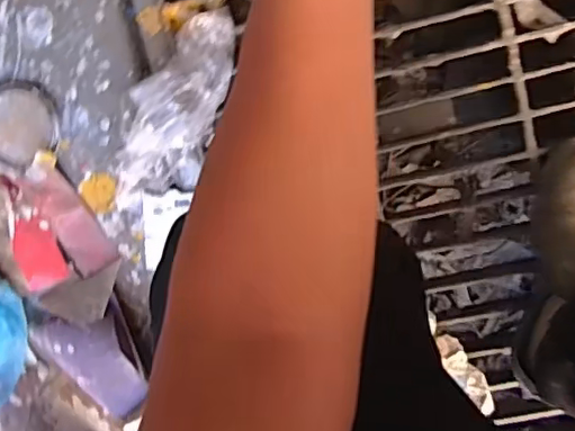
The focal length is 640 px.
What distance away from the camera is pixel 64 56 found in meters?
0.693

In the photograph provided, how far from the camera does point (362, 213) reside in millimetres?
324

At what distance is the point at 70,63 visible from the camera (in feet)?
2.279

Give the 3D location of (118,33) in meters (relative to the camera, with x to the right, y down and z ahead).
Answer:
(-0.190, -0.205, 0.683)

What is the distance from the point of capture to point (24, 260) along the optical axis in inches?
29.44

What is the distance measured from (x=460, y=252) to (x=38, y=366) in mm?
679

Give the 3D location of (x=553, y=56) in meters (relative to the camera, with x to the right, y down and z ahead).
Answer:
(0.282, -0.172, 0.687)

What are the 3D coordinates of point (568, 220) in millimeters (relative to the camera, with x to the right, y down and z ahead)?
(278, 1, 663)

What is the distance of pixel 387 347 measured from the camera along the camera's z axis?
44.8cm

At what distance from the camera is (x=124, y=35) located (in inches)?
26.95

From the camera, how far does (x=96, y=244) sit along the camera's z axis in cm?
74.8

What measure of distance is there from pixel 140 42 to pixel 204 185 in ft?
1.367

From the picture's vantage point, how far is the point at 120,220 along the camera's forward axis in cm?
73.6

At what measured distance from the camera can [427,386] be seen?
44.1 cm

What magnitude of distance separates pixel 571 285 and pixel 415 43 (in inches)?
19.86
